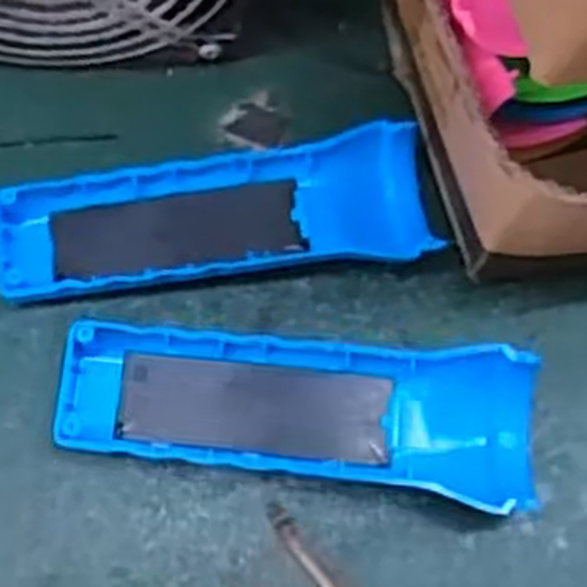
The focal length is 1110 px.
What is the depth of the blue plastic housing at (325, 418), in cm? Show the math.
Opposite edges: (62, 363), (531, 434)
True size ≈ 15.7 cm
Apparent size = √((531 − 62)² + (434 − 363)²) = 474 px
Distance from the camera = focal length × true size ÷ apparent size = 1110 × 15.7 ÷ 474 = 36.8 cm
